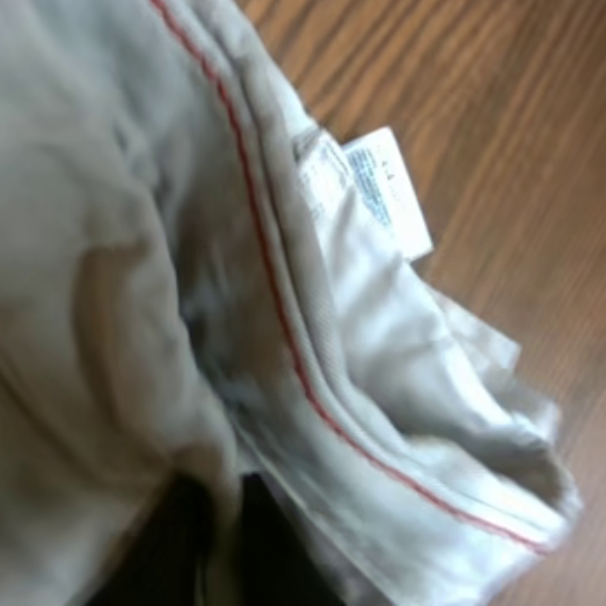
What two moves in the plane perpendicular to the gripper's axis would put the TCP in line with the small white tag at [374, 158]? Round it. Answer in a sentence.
To center the small white tag at [374, 158] on the tool axis, the gripper moves 4 centimeters to the right and 4 centimeters up.
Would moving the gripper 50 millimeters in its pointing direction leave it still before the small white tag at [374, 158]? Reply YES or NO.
YES
